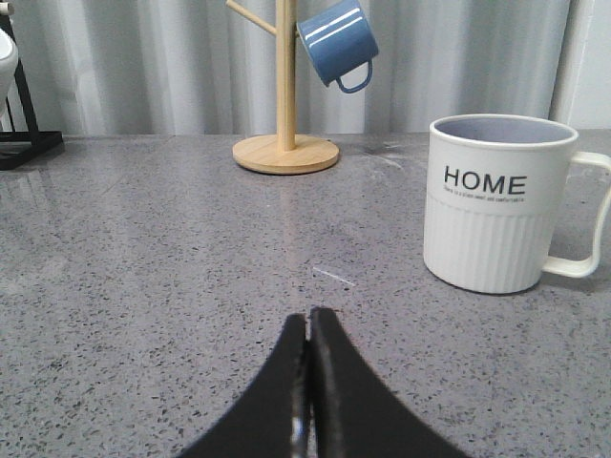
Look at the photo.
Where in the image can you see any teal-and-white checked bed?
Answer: no teal-and-white checked bed visible
Find any cup and give the pixel.
Answer: (496, 202)
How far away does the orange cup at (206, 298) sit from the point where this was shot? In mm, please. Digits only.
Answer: no orange cup in view
